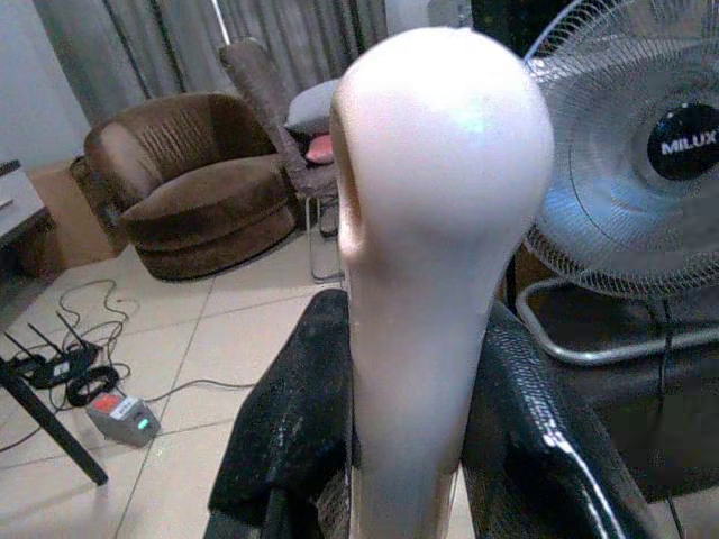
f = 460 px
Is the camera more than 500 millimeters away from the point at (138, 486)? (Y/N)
Y.
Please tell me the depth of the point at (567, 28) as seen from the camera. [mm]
Depth: 642 millimeters.
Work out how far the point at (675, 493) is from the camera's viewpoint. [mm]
The camera is 840 millimeters from the point at (675, 493).
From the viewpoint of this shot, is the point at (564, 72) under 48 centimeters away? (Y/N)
N.
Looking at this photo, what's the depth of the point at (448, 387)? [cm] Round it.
About 7 centimeters.
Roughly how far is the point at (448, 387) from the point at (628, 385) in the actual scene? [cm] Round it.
About 76 centimeters.
